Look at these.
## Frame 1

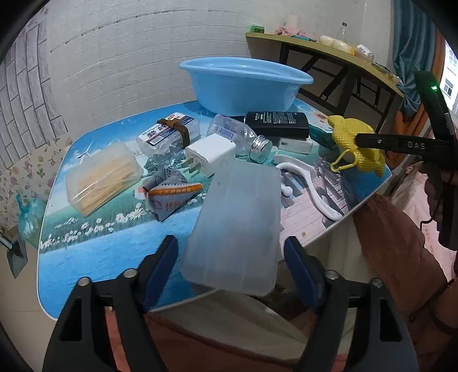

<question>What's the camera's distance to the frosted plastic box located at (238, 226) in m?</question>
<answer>approximately 0.118 meters</answer>
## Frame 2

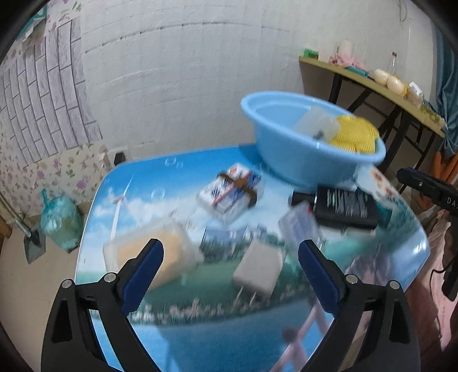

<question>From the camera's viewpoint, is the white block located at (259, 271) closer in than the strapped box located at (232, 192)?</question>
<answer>yes</answer>
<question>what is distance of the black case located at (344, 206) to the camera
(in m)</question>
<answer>approximately 0.184 meters</answer>
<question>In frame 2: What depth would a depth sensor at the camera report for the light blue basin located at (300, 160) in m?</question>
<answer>approximately 0.209 meters</answer>
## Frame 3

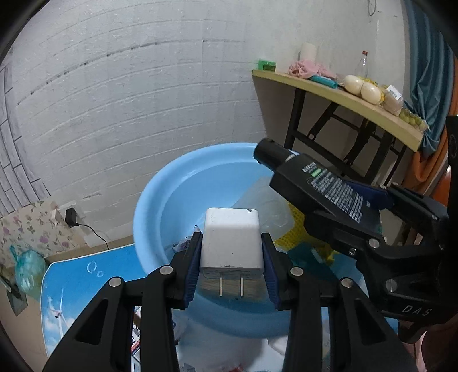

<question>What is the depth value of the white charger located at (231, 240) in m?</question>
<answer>approximately 0.105 meters</answer>
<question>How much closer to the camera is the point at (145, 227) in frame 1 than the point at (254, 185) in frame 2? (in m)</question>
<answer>0.066 meters</answer>
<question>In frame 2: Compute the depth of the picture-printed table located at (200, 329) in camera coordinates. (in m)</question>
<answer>approximately 0.123 meters</answer>
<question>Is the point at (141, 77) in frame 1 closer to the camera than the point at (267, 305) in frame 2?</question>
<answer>no</answer>
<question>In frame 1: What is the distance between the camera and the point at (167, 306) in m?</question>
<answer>approximately 0.103 meters</answer>
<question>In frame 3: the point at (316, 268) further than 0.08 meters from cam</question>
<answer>yes</answer>
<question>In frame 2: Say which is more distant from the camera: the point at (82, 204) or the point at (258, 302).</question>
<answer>the point at (82, 204)</answer>
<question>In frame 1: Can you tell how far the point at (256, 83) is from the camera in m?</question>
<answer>approximately 0.212 meters</answer>
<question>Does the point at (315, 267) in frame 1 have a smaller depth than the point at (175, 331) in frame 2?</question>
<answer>yes</answer>
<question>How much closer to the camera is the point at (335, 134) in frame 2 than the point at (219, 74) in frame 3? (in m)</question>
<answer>0.286 meters</answer>
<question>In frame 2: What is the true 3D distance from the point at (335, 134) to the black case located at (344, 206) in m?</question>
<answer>approximately 0.114 meters</answer>
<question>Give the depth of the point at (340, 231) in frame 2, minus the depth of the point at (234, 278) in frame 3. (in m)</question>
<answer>0.093 meters</answer>
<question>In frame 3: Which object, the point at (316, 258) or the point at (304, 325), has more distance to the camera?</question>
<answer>the point at (316, 258)</answer>
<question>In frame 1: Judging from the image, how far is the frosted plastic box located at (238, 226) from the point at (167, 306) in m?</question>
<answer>approximately 0.081 meters</answer>
